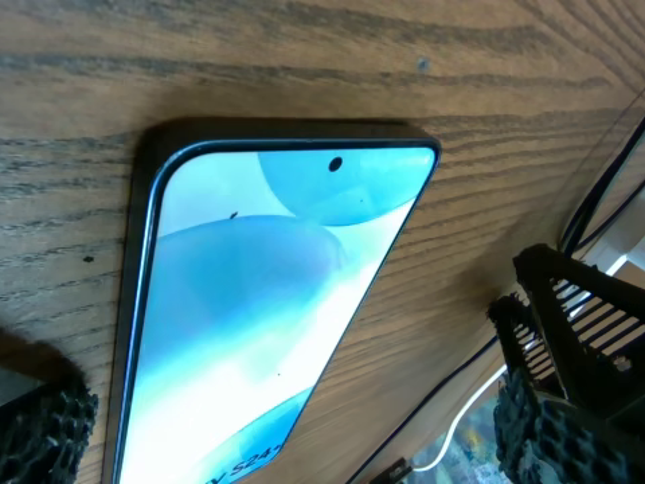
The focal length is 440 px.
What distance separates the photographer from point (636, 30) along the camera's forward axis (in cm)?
16.4

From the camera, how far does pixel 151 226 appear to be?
6.9 centimetres

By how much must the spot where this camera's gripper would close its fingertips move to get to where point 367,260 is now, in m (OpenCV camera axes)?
(0.019, -0.029, 0.029)

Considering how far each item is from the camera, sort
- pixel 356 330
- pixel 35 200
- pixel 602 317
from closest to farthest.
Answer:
pixel 35 200
pixel 356 330
pixel 602 317

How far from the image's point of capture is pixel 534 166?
189 mm

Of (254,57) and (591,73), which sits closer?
(254,57)

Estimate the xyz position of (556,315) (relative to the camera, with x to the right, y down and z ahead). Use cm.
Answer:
(10.9, 3.4, 20.9)

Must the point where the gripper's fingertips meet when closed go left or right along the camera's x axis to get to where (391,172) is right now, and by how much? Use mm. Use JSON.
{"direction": "right", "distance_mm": 22}

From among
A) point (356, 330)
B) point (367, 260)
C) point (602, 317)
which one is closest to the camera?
point (367, 260)

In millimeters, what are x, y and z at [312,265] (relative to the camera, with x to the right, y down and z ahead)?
(-3, 6, 108)

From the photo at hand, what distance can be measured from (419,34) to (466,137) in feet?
0.16

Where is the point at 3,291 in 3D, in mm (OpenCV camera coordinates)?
(-53, 8, 68)

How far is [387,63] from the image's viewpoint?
92 millimetres

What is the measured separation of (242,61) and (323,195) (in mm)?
32

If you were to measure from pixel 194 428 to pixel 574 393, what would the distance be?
0.16m

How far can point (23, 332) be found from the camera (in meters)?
0.08

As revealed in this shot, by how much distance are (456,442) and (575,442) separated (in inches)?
43.49

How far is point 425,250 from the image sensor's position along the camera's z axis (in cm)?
17.2

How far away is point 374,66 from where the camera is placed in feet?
0.30

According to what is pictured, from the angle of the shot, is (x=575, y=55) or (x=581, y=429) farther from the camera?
(x=575, y=55)

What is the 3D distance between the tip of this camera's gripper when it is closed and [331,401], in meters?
0.14

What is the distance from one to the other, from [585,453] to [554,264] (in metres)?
0.17

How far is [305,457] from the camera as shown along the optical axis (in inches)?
10.48

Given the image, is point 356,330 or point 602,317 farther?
point 602,317

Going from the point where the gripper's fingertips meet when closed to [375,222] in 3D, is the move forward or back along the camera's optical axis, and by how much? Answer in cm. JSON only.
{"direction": "forward", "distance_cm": 1.8}

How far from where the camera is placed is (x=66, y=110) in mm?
58

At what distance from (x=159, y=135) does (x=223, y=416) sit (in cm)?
9.5
